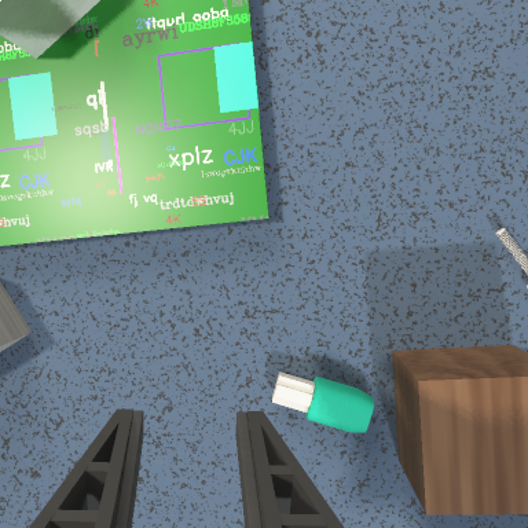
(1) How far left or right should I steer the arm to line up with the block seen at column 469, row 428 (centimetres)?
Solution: right: 9.3
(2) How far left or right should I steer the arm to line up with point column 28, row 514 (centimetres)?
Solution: left: 7.6
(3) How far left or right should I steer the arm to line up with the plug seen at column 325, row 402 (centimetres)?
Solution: right: 5.3
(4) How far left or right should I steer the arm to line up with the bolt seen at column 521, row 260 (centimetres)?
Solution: right: 12.8
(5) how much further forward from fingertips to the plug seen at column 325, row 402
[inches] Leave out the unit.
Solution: 3.7
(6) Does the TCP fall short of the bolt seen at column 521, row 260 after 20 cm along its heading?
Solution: No
